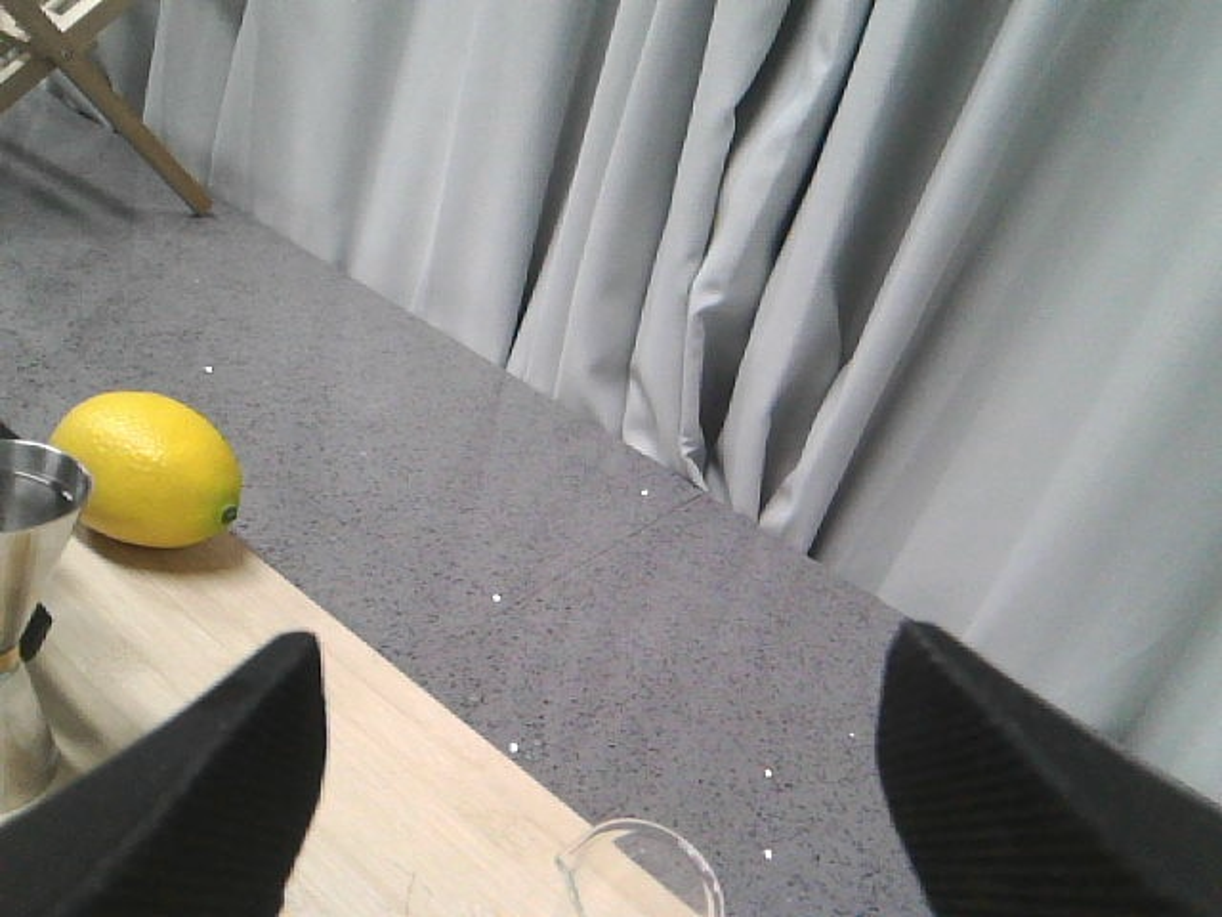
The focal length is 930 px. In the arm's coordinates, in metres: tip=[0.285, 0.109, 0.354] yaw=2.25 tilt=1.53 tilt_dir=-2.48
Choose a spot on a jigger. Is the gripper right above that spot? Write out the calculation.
Jigger: pixel (44, 482)
Going straight down, the gripper lands: below the image
Offset right in the image ≈ -0.149 m
Offset up in the image ≈ 0.161 m
Image right, in the arm's axes = (cos(yaw), sin(yaw)) = (cos(2.25), sin(2.25)) = (-0.628, 0.778)
Image up, in the arm's axes = (-sin(yaw), cos(yaw)) = (-0.778, -0.628)
Move = offset right * image right + offset up * image up = -0.149 * (-0.628, 0.778) + 0.161 * (-0.778, -0.628) = (-0.032, -0.217) m
Target = tip + move = (0.285, 0.109) + (-0.032, -0.217) = (0.253, -0.108) m
Distance to move = sqrt((-0.032)^2 + (-0.217)^2) = 0.219 m
Lined up (within 0.02 m)? 0.219 >= 0.02, so no
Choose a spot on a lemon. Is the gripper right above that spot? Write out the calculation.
Lemon: pixel (163, 467)
Going straight down, the gripper lands: below the image
Offset right in the image ≈ -0.156 m
Offset up in the image ≈ 0.270 m
Image right, in the arm's axes = (cos(yaw), sin(yaw)) = (cos(2.25), sin(2.25)) = (-0.628, 0.778)
Image up, in the arm's axes = (-sin(yaw), cos(yaw)) = (-0.778, -0.628)
Move = offset right * image right + offset up * image up = -0.156 * (-0.628, 0.778) + 0.270 * (-0.778, -0.628) = (-0.112, -0.291) m
Target = tip + move = (0.285, 0.109) + (-0.112, -0.291) = (0.173, -0.182) m
Distance to move = sqrt((-0.112)^2 + (-0.291)^2) = 0.312 m
Lined up (within 0.02 m)? 0.312 >= 0.02, so no
